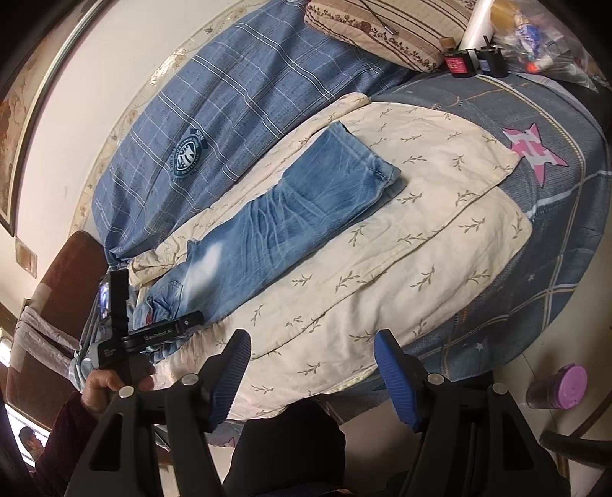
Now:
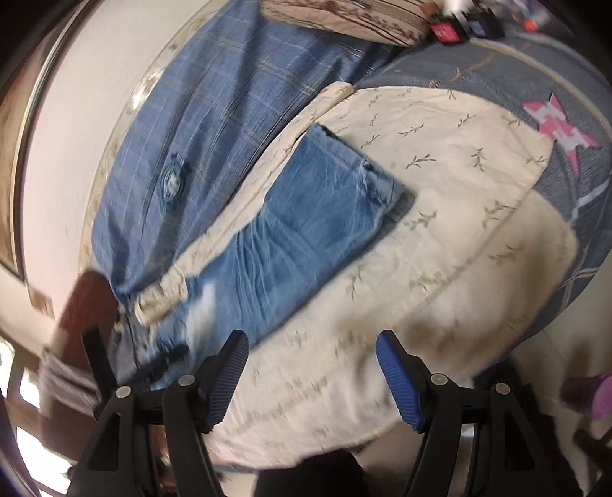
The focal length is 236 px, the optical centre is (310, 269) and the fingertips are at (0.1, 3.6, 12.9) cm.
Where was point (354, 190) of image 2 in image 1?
[362, 173]
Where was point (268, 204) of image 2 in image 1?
[286, 179]
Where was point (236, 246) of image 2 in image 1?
[249, 211]
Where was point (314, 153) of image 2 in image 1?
[332, 144]
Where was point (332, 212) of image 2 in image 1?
[342, 188]
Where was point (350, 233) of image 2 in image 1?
[356, 201]
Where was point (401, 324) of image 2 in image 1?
[390, 266]
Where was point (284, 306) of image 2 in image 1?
[295, 253]
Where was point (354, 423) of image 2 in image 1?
[344, 358]
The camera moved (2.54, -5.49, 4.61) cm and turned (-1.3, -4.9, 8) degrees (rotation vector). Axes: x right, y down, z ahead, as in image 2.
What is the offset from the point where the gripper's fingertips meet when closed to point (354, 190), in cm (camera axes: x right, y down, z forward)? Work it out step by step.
Match in image 1: (362, 173)
Lens distortion: too large to triangulate
Depth by eye ≈ 19.7 cm
Right of the camera ≈ 3.9 cm
Down from the camera ≈ -6.9 cm
Offset = (right, down, depth) - fingertips = (3.9, -6.9, 19.7) - (0.1, 3.6, 12.9) = (3.8, -10.5, 6.8) cm
Between the fingers? no
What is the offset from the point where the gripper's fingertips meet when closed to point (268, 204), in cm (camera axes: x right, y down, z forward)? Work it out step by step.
Match in image 1: (286, 179)
Lens distortion: too large to triangulate
Depth by eye ≈ 27.8 cm
Right of the camera ≈ -5.2 cm
Down from the camera ≈ -8.0 cm
Offset = (right, down, depth) - fingertips = (-5.2, -8.0, 27.8) - (0.1, 3.6, 12.9) = (-5.3, -11.6, 14.9) cm
Between the fingers? no
